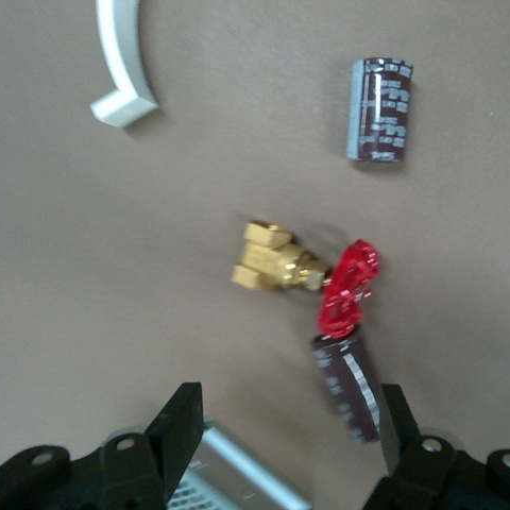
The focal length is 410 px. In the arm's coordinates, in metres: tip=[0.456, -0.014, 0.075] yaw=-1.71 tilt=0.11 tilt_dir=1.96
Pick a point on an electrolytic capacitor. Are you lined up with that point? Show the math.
Electrolytic capacitor: pixel (344, 360)
Spot straight below the gripper: (311, 343)
Gap right in the picture ≈ 0.020 m
Gap up in the picture ≈ 0.000 m
Picture right, in the arm's axes = (cos(yaw), sin(yaw)) = (cos(-1.71), sin(-1.71)) = (-0.139, -0.990)
Picture up, in the arm's axes = (-sin(yaw), cos(yaw)) = (0.990, -0.139)
Move = gap right · picture right + gap up · picture up = 0.020 · (-0.139, -0.990) + 0.000 · (0.990, -0.139) = (-0.003, -0.020) m
Target = tip + move = (0.456, -0.014) + (-0.003, -0.020) = (0.453, -0.034) m
Distance to move = √((-0.003)² + (-0.020)²) = 0.02022 m
Lined up (within 0.02 m)? 0.02022 ≥ 0.02, so no
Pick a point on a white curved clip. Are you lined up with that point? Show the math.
White curved clip: pixel (132, 101)
Spot straight below the gripper: (311, 343)
Gap right in the picture ≈ -0.087 m
Gap up in the picture ≈ 0.137 m
Picture right, in the arm's axes = (cos(yaw), sin(yaw)) = (cos(-1.71), sin(-1.71)) = (-0.139, -0.990)
Picture up, in the arm's axes = (-sin(yaw), cos(yaw)) = (0.990, -0.139)
Move = gap right · picture right + gap up · picture up = -0.087 · (-0.139, -0.990) + 0.137 · (0.990, -0.139) = (0.148, 0.067) m
Target = tip + move = (0.456, -0.014) + (0.148, 0.067) = (0.604, 0.053) m
Distance to move = √(0.148² + 0.067²) = 0.162 m
Lined up (within 0.02 m)? 0.162 ≥ 0.02, so no
